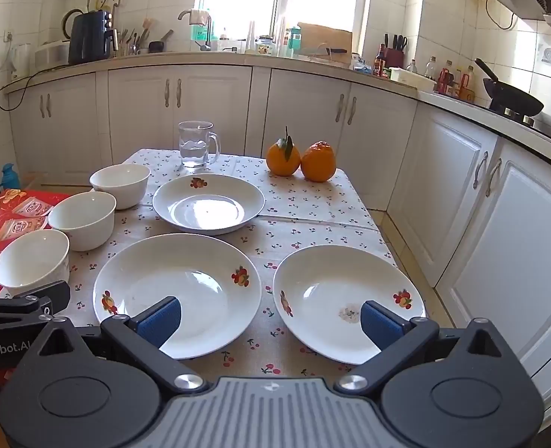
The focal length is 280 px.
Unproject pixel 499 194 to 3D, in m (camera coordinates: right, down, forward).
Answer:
(0.738, -0.108, 0.699)

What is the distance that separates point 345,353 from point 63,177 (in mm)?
1837

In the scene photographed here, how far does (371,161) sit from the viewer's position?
1.41 metres

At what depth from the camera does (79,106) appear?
3.781 ft

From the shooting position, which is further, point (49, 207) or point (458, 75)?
point (458, 75)

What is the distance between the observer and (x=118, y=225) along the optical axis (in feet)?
1.29

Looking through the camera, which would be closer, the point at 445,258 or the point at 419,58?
the point at 445,258

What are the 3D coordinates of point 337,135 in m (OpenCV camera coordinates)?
(0.313, -0.446, 1.331)

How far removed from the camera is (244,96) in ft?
4.00

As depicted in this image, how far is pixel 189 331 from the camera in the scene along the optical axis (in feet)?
0.85

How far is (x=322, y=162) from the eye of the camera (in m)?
0.60

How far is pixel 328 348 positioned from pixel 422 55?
5.643ft

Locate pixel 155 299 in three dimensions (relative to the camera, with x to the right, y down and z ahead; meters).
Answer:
(-0.133, 0.083, 0.281)

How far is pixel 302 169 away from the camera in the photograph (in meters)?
0.64

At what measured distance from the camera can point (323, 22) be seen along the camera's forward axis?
1.48m

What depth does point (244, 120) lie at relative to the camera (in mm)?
1285

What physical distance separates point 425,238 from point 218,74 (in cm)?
121.5

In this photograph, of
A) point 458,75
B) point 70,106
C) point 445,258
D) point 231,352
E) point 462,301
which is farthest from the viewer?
point 458,75

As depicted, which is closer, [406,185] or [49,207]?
[49,207]

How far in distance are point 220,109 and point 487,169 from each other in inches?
46.02

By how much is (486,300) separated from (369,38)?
163.6 centimetres

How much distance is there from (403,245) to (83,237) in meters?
1.38

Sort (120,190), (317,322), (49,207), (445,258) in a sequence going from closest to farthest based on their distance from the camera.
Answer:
(317,322) < (120,190) < (49,207) < (445,258)
